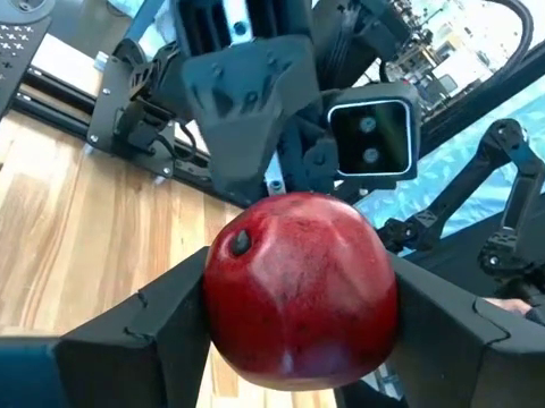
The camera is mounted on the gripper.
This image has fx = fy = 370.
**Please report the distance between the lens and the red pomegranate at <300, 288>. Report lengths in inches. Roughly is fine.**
3

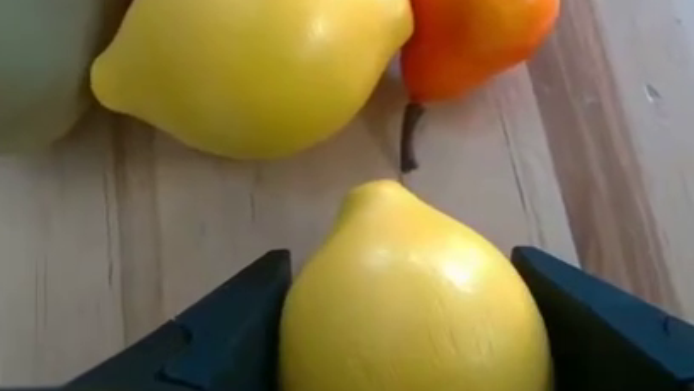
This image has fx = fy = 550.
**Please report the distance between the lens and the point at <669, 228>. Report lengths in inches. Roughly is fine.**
4

